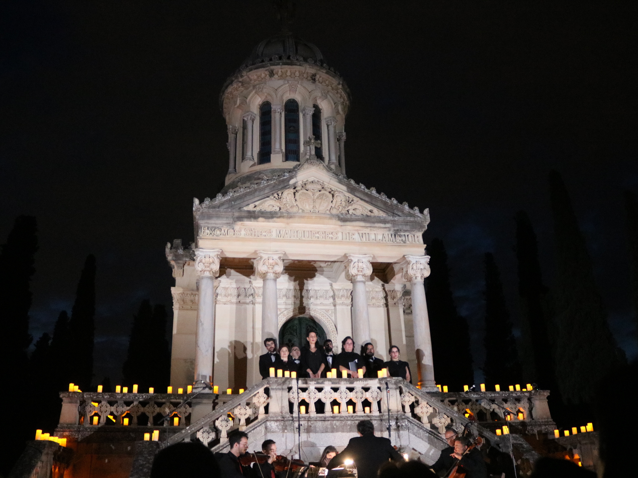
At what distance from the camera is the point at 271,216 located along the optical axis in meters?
23.1

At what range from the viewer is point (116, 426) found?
654 inches

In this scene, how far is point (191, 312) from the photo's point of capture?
27532mm

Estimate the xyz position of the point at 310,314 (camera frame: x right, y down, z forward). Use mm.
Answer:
(-426, 3579, 26670)

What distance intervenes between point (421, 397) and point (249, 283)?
13.3 meters

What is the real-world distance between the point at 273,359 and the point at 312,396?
2.72 m

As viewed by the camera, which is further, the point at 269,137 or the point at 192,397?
the point at 269,137

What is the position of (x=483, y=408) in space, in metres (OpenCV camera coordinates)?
(5.39, 5.56, 18.51)

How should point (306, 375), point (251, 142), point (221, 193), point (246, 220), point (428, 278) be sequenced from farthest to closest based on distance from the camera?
1. point (428, 278)
2. point (251, 142)
3. point (221, 193)
4. point (246, 220)
5. point (306, 375)

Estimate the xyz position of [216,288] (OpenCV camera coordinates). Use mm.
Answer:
(-4728, 2275, 25899)

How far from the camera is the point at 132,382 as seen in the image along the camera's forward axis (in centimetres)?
4755

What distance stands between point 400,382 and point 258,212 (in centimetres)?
1041

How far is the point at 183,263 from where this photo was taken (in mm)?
28154

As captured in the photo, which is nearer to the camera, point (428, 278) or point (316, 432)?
point (316, 432)

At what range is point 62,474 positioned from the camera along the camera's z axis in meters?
14.8

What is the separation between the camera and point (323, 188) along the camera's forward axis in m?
24.0

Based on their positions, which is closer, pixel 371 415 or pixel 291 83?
pixel 371 415

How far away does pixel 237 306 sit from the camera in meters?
26.2

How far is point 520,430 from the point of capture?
57.4 ft

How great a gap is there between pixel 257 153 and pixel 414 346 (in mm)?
14574

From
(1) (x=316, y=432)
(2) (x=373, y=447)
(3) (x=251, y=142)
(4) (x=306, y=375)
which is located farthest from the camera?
(3) (x=251, y=142)

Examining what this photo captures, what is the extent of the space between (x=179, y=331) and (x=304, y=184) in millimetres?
9495

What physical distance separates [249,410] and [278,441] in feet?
3.54
